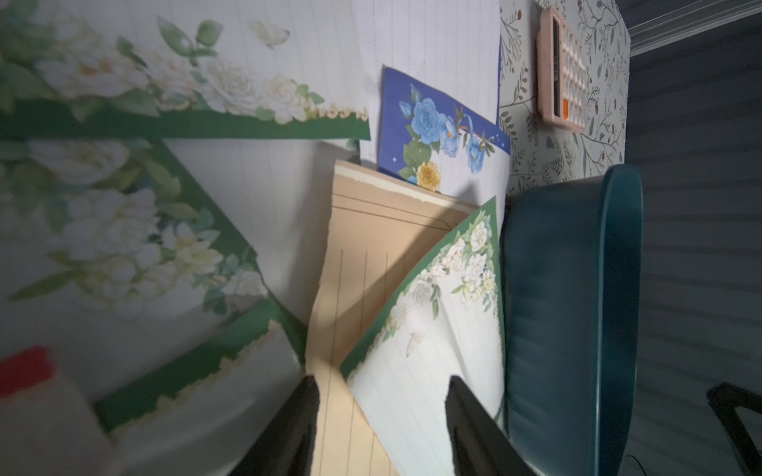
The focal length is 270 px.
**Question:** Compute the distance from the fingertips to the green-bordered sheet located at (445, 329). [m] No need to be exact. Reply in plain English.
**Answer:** Distance from the fingertips to the green-bordered sheet located at (445, 329): 0.06 m.

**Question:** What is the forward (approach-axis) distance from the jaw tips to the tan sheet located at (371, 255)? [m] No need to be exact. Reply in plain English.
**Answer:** The gripper's remaining advance to be level with the tan sheet located at (371, 255) is 0.04 m.

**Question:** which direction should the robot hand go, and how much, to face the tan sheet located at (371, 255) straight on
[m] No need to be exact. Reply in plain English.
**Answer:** To aim the arm at the tan sheet located at (371, 255), jog it 0.00 m left and 0.03 m up.

